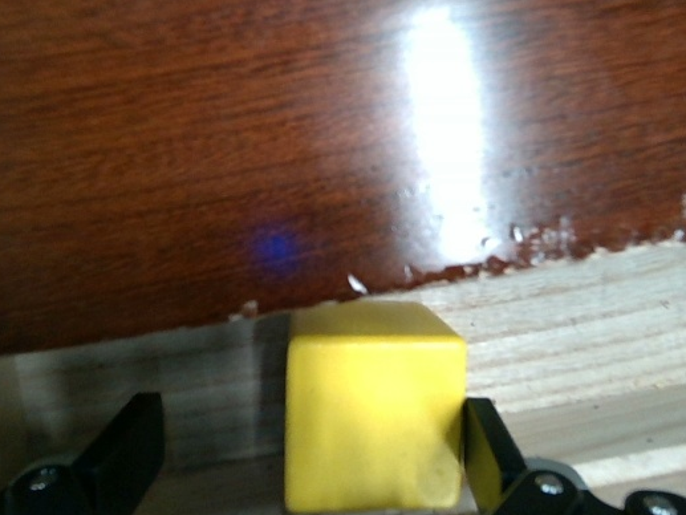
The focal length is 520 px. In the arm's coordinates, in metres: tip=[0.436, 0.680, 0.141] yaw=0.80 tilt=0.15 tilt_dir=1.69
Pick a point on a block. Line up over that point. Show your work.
Block: at (377, 369)
Spot straight below the gripper: (318, 409)
Gap right in the picture ~ 0.015 m
Gap up in the picture ~ 0.020 m
Picture right, in the arm's axes = (cos(yaw), sin(yaw)) = (cos(0.80), sin(0.80)) = (0.697, 0.717)
Picture up, in the arm's axes = (-sin(yaw), cos(yaw)) = (-0.717, 0.697)
Move = gap right * picture right + gap up * picture up = 0.015 * (0.697, 0.717) + 0.020 * (-0.717, 0.697) = (-0.004, 0.025) m
Target = tip + move = (0.436, 0.680) + (-0.004, 0.025) = (0.432, 0.705) m
Distance to move = sqrt((-0.004)**2 + 0.025**2) = 0.025 m
Lined up to begin with (within 0.02 m)? 0.025 >= 0.02, so no
